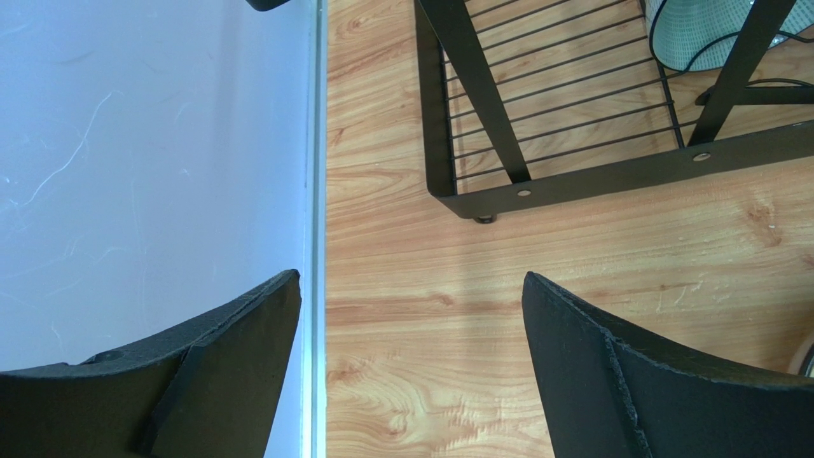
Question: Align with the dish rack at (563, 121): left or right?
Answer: For the dish rack at (563, 121), it's right.

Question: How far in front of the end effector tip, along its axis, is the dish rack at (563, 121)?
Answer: Approximately 189 millimeters.

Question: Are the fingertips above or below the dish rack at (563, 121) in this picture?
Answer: The fingertips appear below the dish rack at (563, 121) in the picture.

